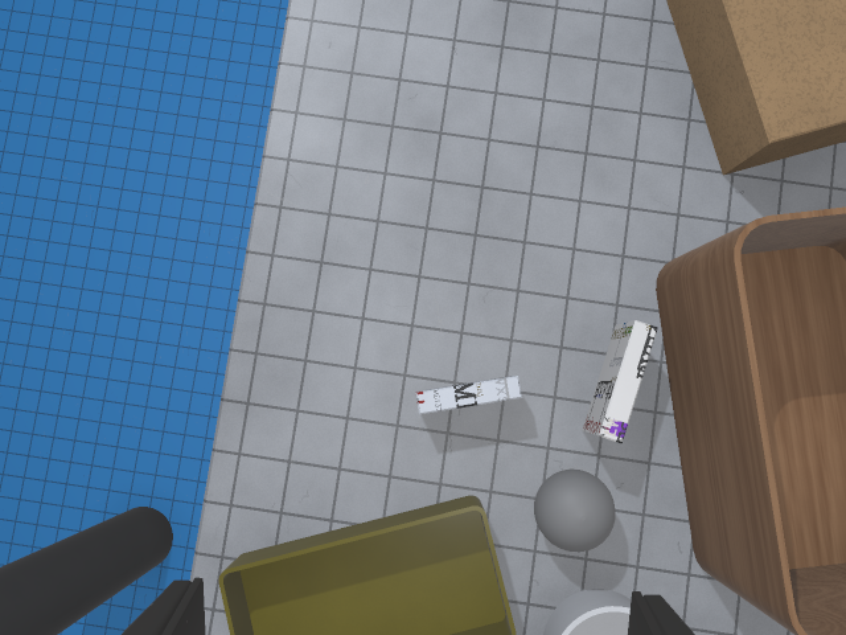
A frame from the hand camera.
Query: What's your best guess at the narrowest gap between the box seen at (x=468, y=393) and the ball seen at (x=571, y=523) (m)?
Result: 0.041
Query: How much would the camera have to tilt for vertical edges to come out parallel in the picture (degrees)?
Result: 85
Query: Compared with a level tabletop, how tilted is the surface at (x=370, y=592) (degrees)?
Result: 0
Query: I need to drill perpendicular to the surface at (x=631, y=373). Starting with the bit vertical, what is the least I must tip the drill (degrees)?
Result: 0
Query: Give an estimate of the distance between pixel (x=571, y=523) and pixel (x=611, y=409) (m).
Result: 0.055
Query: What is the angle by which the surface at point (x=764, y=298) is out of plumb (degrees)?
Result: 90
